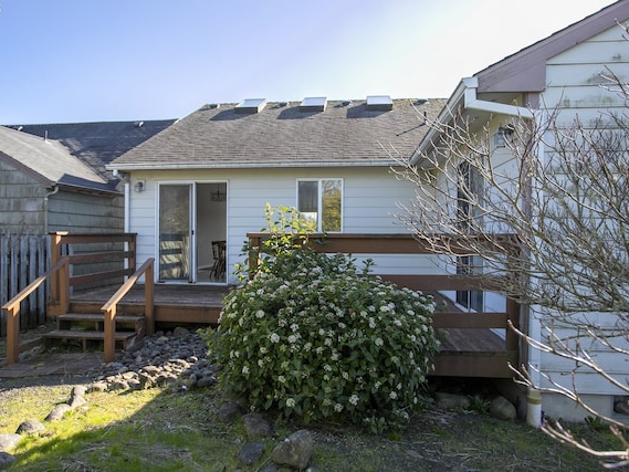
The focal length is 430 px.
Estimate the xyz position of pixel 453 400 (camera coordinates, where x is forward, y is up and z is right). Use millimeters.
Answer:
(4058, -1543, 1303)

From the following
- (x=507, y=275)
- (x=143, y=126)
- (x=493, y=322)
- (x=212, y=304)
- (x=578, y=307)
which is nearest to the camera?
(x=578, y=307)

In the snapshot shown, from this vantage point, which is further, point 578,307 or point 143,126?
point 143,126

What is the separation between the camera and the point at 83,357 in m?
5.43

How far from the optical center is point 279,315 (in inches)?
134

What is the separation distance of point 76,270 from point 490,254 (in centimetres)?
858

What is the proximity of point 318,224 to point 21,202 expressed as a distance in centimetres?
588

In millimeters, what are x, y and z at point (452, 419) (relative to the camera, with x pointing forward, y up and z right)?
(3786, -1604, 1206)

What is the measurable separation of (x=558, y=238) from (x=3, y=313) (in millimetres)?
7980

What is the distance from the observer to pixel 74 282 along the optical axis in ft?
20.1

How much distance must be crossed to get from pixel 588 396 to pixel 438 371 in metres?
1.37

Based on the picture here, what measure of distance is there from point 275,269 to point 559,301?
2.43 meters

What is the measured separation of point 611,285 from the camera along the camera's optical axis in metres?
2.35

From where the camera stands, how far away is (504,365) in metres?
4.05

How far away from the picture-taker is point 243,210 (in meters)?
8.23

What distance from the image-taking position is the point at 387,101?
10.5 m

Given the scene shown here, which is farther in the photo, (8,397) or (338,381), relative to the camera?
(8,397)

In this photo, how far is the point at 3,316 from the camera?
22.8ft

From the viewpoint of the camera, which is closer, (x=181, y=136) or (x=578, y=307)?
(x=578, y=307)

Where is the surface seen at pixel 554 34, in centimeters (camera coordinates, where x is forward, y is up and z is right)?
(384, 178, 211)

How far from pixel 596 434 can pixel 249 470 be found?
3.00 m

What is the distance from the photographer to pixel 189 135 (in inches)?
367

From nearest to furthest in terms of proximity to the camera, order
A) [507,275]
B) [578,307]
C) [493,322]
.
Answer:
[578,307] < [507,275] < [493,322]
